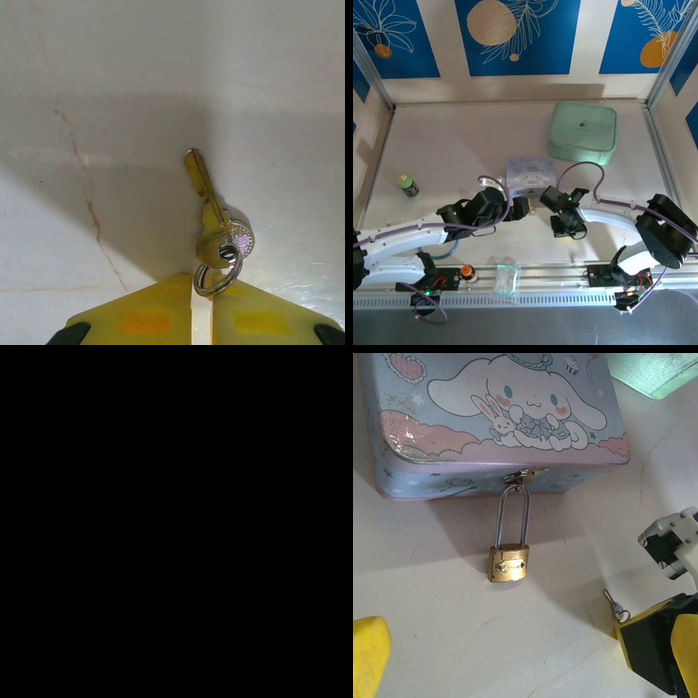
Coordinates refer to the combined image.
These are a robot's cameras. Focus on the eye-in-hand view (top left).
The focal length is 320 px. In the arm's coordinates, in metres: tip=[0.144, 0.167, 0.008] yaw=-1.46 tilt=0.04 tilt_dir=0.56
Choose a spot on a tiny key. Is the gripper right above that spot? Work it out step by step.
Tiny key: pixel (211, 200)
Going straight down, the gripper lands at: (201, 289)
Gap right in the image ≈ 0.002 m
Gap up in the image ≈ 0.031 m
Image right, in the arm's axes = (cos(yaw), sin(yaw)) = (cos(-1.46), sin(-1.46)) = (0.111, -0.994)
Image up, in the arm's axes = (-sin(yaw), cos(yaw)) = (0.994, 0.111)
Move = gap right · image right + gap up · image up = 0.002 · (0.111, -0.994) + 0.031 · (0.994, 0.111) = (0.031, 0.001) m
Target = tip + move = (0.144, 0.167) + (0.031, 0.001) = (0.175, 0.168) m
Distance to move = √(0.031² + 0.001²) = 0.031 m
Lined up (within 0.02 m)? 0.031 ≥ 0.02, so no
